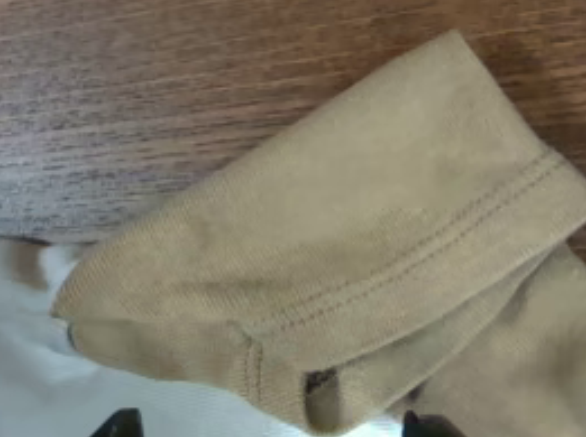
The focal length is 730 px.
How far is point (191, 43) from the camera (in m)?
0.160
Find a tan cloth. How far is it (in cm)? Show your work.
Pixel: (351, 283)
Opposite edges: (346, 428), (482, 67)
Apparent span = √((482 − 346)² + (428 − 67)²) = 386 px
Physical span ≈ 7.2 cm
Depth = focal length × physical span / apparent span = 730 × 7.2 / 386 = 13.6 cm
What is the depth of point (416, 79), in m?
0.135
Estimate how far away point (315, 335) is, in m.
0.143
